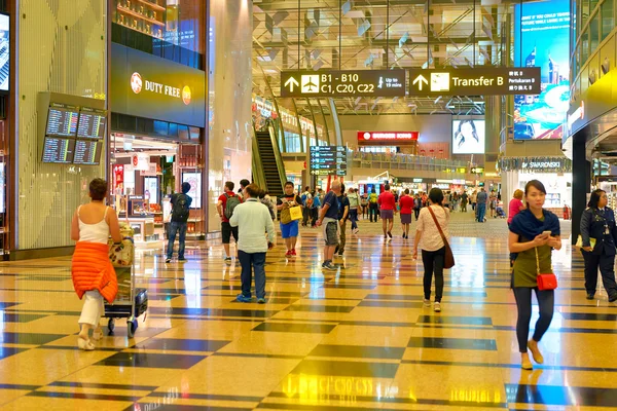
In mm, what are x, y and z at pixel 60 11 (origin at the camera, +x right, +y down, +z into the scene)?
(-5260, -4106, 17656)

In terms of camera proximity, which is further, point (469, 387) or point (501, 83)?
point (501, 83)

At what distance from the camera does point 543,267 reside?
6809mm

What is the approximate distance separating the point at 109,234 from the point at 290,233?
1002 centimetres

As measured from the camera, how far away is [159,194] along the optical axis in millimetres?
25250

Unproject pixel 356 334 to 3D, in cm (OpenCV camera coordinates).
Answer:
(47, 128, 824)

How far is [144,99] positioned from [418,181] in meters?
54.4

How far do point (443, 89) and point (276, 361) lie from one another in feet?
59.0

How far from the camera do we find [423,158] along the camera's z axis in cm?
7225

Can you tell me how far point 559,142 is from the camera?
135ft

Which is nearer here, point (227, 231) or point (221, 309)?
point (221, 309)

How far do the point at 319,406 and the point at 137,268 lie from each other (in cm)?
1015

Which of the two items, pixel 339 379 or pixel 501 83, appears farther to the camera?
pixel 501 83

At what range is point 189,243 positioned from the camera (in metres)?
22.9

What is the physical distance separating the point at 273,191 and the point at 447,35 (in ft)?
39.9

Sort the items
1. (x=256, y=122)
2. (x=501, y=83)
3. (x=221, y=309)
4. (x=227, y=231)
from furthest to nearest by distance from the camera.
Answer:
(x=256, y=122), (x=501, y=83), (x=227, y=231), (x=221, y=309)

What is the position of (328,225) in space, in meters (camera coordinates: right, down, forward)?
(0.37, 0.37, 15.26)

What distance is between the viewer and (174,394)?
19.0 ft

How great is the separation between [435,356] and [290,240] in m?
11.1

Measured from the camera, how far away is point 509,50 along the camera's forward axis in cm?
4044

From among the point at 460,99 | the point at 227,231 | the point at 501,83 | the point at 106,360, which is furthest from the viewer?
the point at 460,99

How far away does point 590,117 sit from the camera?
57.8ft

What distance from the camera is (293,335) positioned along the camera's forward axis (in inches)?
322
